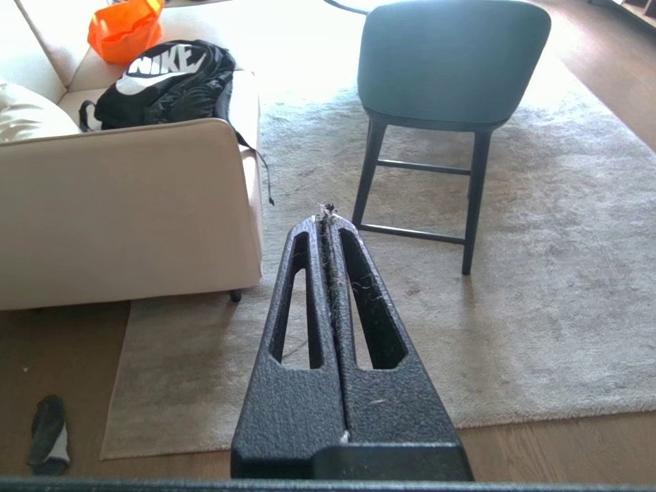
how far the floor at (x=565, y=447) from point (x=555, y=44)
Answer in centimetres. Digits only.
213
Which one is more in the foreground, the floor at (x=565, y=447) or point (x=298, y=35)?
floor at (x=565, y=447)
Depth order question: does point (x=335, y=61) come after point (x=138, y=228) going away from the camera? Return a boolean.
true
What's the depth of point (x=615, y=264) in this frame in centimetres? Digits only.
143
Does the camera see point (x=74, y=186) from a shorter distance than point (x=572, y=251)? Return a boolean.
true
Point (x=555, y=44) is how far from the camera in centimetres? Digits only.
242
